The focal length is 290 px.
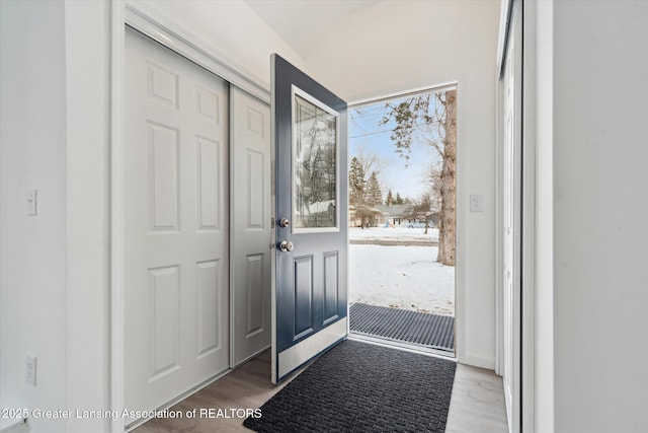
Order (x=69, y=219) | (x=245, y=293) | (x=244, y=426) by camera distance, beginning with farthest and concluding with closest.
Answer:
(x=245, y=293)
(x=244, y=426)
(x=69, y=219)

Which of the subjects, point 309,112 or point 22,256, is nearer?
point 22,256

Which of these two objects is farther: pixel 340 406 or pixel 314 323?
pixel 314 323

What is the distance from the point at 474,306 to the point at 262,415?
1516 millimetres

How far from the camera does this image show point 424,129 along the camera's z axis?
362 cm

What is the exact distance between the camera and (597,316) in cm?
51

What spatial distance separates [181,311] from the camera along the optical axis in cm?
169

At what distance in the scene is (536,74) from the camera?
765 millimetres

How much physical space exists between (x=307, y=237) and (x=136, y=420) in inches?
51.9

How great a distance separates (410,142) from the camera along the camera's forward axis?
3697mm

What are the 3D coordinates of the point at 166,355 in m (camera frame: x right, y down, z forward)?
(-0.86, 0.76, 1.61)

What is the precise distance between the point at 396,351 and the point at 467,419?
2.56 feet

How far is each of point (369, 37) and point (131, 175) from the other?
2087 millimetres

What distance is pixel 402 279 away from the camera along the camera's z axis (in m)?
3.79

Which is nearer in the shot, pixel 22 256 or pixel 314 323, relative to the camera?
pixel 22 256

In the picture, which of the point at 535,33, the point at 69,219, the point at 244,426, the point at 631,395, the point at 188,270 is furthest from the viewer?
the point at 188,270

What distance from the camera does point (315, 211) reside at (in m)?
2.21

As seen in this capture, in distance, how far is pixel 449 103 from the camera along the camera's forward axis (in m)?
3.51

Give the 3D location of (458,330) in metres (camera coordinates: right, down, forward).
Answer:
(0.95, 0.81, 2.09)

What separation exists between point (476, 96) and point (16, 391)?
3025mm

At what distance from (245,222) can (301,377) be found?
3.58ft

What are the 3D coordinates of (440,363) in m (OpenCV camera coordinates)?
(0.83, 1.04, 2.07)

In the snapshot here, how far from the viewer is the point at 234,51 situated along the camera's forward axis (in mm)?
1967
